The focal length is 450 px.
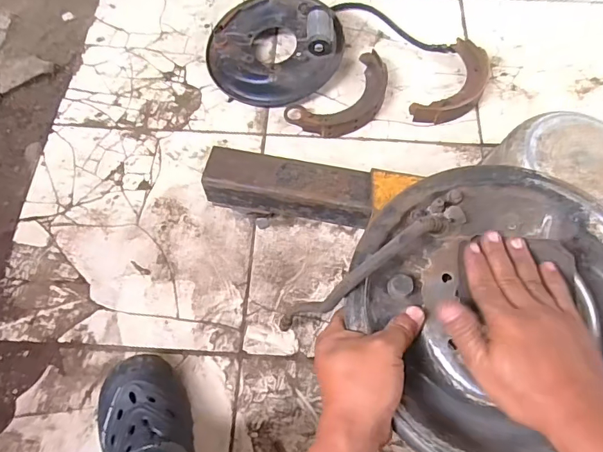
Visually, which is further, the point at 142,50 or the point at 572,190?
the point at 142,50

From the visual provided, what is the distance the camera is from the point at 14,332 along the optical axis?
0.686 meters

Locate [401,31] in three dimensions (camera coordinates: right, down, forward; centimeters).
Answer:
(20.6, -39.9, 92.4)

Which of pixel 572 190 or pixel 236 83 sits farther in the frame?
pixel 236 83

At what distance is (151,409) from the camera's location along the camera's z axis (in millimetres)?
580

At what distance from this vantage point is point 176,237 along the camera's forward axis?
2.462 ft

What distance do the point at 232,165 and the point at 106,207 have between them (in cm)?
29.1

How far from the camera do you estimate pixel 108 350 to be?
2.212 ft

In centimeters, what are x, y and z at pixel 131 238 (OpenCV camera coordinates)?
(-28.2, 2.1, 74.7)

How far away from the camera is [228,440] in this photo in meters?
0.620

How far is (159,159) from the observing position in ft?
2.672

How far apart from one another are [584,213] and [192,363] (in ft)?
1.757

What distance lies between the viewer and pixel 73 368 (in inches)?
26.03

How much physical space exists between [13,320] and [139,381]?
0.846ft

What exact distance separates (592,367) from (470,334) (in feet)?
0.264

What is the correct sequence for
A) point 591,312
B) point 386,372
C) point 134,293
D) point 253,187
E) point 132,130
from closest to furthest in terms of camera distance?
point 386,372 < point 591,312 < point 253,187 < point 134,293 < point 132,130

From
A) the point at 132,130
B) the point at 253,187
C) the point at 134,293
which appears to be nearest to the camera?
the point at 253,187

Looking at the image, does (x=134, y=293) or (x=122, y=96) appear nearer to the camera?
(x=134, y=293)

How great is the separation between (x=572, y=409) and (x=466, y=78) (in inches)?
28.53

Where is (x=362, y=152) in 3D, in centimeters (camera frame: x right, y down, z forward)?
(11.0, -13.3, 81.3)

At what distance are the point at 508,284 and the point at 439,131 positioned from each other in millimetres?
525

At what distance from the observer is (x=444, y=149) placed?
0.813 metres

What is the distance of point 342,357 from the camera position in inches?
13.66
